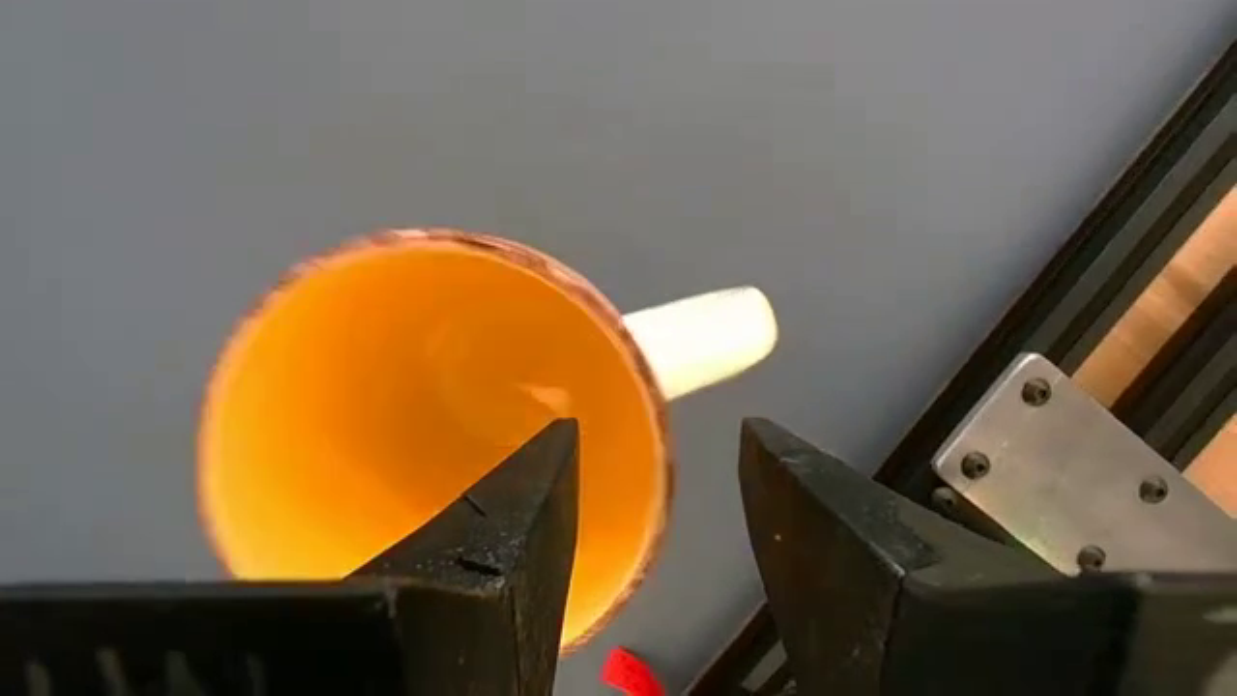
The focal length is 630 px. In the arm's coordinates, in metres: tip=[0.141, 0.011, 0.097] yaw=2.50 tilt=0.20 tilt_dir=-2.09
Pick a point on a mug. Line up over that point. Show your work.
Mug: at (341, 457)
Going straight down, the gripper lands at: (658, 344)
Gap right in the image ~ -0.074 m
Gap up in the image ~ -0.011 m
Image right, in the arm's axes = (cos(yaw), sin(yaw)) = (cos(2.50), sin(2.50)) = (-0.801, 0.598)
Image up, in the arm's axes = (-sin(yaw), cos(yaw)) = (-0.598, -0.801)
Move = gap right * image right + gap up * image up = -0.074 * (-0.801, 0.598) + (-0.011) * (-0.598, -0.801) = (0.066, -0.035) m
Goal = tip + move = (0.141, 0.011) + (0.066, -0.035) = (0.207, -0.024) m
Distance to move = sqrt(0.066**2 + (-0.035)**2) = 0.075 m
Lined up to begin with (within 0.02 m)? 0.075 >= 0.02, so no
